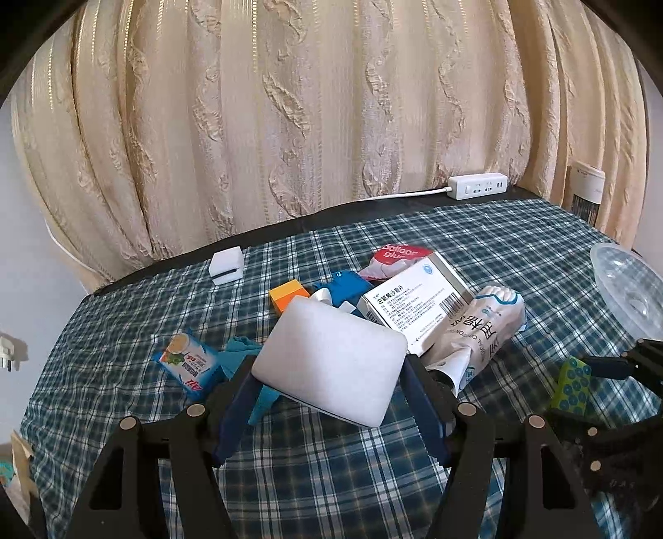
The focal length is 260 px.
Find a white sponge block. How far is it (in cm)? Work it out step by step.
Location: (330, 361)
Edges: (269, 335), (395, 386)
Size in pixels = √((395 − 269)² + (386 − 335)²) = 136 px
Real size ≈ 5.8 cm
Depth = focal length × real size / size in pixels = 260 × 5.8 / 136 = 11.1 cm
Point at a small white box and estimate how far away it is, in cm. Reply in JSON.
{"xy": [226, 265], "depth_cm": 32.6}
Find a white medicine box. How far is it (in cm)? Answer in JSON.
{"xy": [414, 309], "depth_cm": 19.4}
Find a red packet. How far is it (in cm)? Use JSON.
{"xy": [398, 255], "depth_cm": 28.4}
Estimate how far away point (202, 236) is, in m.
0.43
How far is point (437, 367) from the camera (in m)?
0.14
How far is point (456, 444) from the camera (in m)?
0.06
